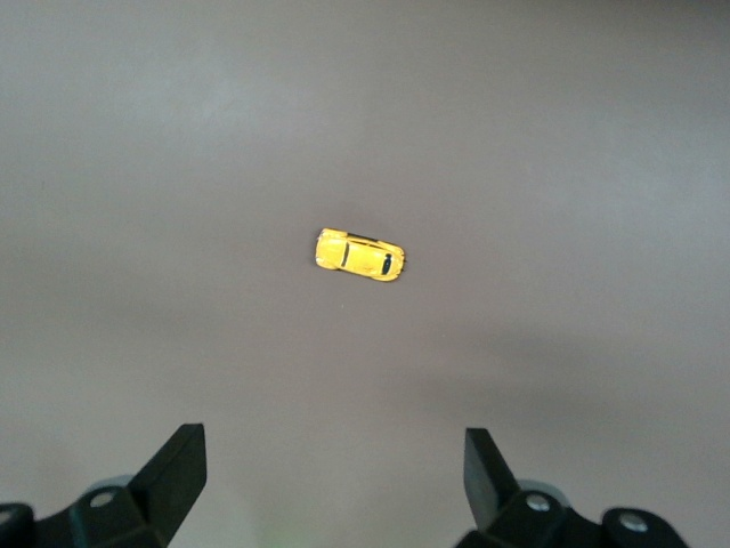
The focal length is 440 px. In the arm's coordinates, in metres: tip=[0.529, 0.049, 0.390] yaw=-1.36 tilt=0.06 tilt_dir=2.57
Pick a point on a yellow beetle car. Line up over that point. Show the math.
Yellow beetle car: pixel (376, 259)
Spot straight below the gripper: (368, 276)
Gap right in the picture ≈ 0.010 m
Gap up in the picture ≈ 0.021 m
Picture right, in the arm's axes = (cos(yaw), sin(yaw)) = (cos(-1.36), sin(-1.36)) = (0.209, -0.978)
Picture up, in the arm's axes = (-sin(yaw), cos(yaw)) = (0.978, 0.209)
Move = gap right × picture right + gap up × picture up = 0.010 × (0.209, -0.978) + 0.021 × (0.978, 0.209) = (0.023, -0.005) m
Target = tip + move = (0.529, 0.049) + (0.023, -0.005) = (0.552, 0.044) m
Distance to move = √(0.023² + (-0.005)²) = 0.024 m
Lined up before moving (within 0.02 m)? 0.024 ≥ 0.02, so no
